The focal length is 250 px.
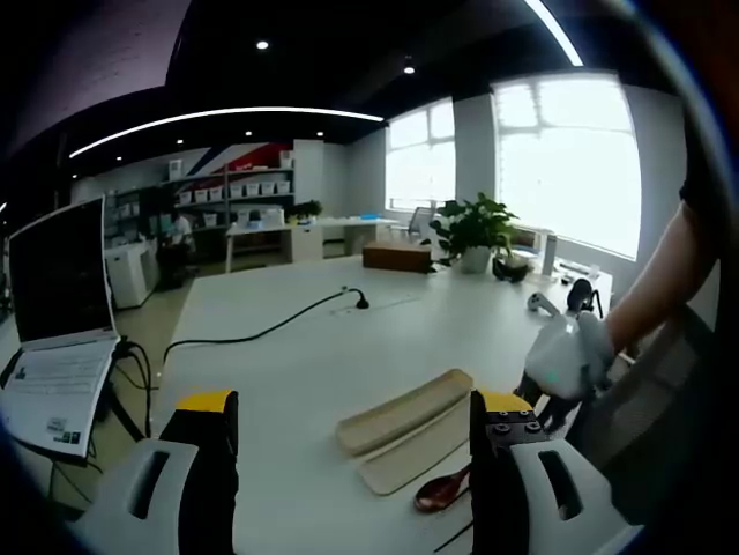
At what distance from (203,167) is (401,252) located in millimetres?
5843

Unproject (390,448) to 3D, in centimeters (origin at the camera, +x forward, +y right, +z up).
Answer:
(27.0, 3.6, -22.1)

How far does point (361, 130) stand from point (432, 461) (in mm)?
6260

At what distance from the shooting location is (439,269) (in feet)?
3.397

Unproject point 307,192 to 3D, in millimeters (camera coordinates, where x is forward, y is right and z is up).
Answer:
(5549, -1362, 2146)

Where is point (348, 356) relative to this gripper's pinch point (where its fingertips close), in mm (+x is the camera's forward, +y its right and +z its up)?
(353, -30, -101)

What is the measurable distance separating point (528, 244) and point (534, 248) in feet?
0.220

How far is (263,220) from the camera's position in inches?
127.33

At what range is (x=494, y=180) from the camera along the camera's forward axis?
2.504 meters

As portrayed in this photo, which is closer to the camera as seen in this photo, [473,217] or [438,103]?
[473,217]

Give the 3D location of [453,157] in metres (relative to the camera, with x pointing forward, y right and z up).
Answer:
(3.148, 1.331, 1.841)

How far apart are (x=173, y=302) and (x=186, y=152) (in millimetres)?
4202

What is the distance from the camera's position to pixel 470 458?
238 mm

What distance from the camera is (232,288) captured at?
0.835 m

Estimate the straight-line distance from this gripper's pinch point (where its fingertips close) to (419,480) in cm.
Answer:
22.3

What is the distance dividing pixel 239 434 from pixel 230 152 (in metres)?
6.259

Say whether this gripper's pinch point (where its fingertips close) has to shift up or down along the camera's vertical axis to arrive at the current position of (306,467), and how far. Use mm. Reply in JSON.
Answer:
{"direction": "down", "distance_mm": 182}

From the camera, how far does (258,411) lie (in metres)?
0.319

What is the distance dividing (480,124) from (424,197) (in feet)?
5.306

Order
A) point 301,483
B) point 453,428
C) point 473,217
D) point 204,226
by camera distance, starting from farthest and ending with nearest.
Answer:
point 204,226, point 473,217, point 453,428, point 301,483

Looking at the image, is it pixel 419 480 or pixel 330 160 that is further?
pixel 330 160

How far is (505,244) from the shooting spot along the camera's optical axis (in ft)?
3.214

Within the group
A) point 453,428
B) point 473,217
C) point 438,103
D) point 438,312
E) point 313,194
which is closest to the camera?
point 453,428

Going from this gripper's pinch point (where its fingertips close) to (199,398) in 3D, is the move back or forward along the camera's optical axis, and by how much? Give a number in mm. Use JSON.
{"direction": "back", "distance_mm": 42}

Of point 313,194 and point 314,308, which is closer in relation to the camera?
point 314,308

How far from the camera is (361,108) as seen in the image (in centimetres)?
413.9

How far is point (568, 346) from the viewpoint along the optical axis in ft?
0.459
